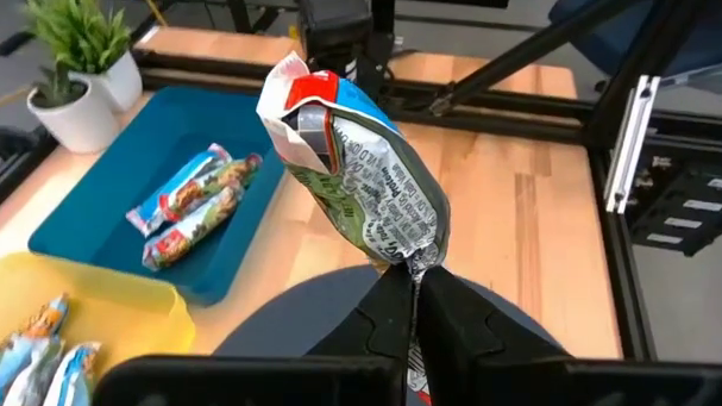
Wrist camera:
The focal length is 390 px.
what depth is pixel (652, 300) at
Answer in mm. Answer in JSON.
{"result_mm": 1241}

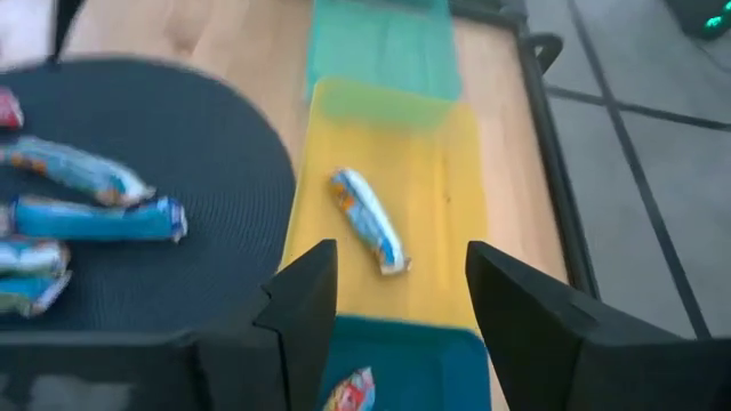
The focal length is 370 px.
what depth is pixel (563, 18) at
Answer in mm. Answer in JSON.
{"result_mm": 2436}

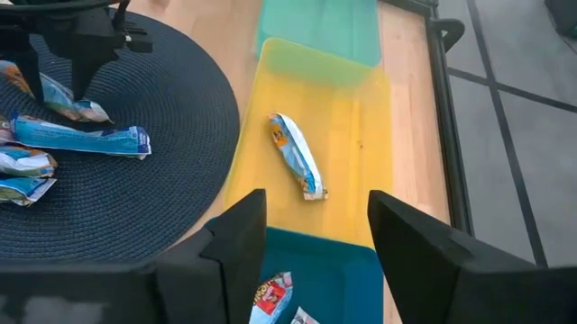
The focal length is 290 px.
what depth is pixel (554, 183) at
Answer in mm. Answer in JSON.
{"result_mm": 1768}

